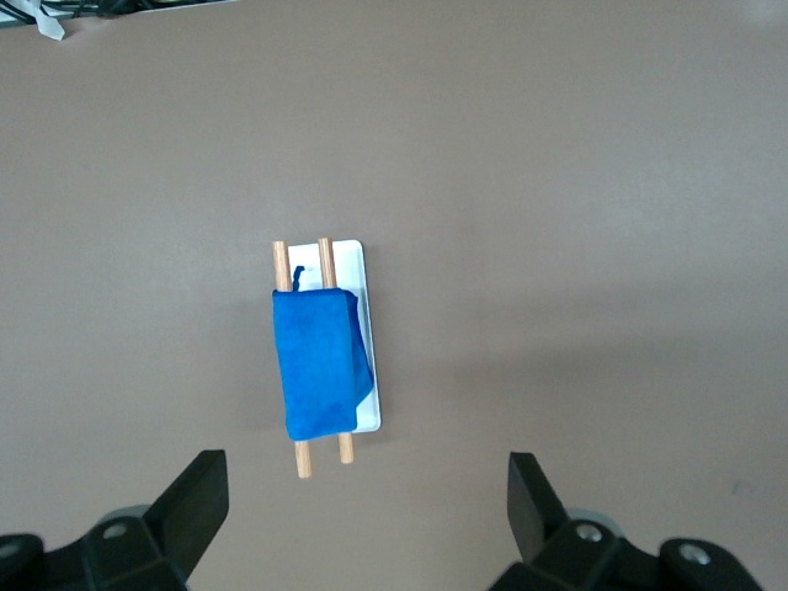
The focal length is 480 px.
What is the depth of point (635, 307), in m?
0.600
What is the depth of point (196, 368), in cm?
60.9
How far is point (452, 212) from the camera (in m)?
0.596
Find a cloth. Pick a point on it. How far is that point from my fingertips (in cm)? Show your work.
Where the fingertips would meet: at (367, 481), depth ≈ 16.4 cm
Cloth: at (324, 366), depth ≈ 48.4 cm
Ahead = object depth − fingertip depth = 48.4 − 16.4 = 32.0 cm
Right of the fingertips ≈ -6.4 cm
Down from the fingertips ≈ 0.4 cm
Straight-line distance = √(ahead² + right² + down²) = √(32.0² + (-6.4)² + 0.4²) = 32.6 cm
